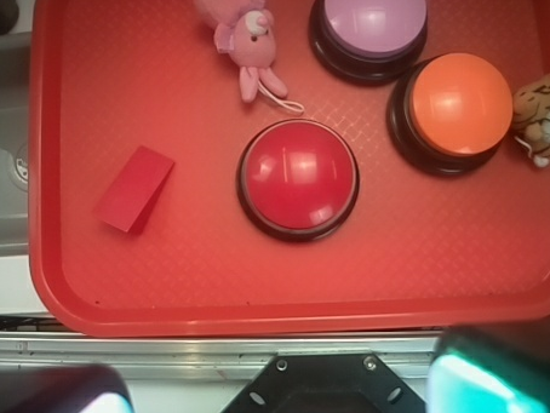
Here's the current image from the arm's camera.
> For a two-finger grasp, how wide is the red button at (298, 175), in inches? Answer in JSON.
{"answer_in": 3.3}
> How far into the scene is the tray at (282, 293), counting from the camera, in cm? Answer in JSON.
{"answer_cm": 29.4}
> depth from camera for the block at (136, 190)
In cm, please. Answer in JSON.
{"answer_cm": 28.2}
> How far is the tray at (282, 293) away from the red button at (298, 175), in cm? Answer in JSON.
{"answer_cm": 8.7}
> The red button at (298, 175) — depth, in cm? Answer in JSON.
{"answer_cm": 27.0}
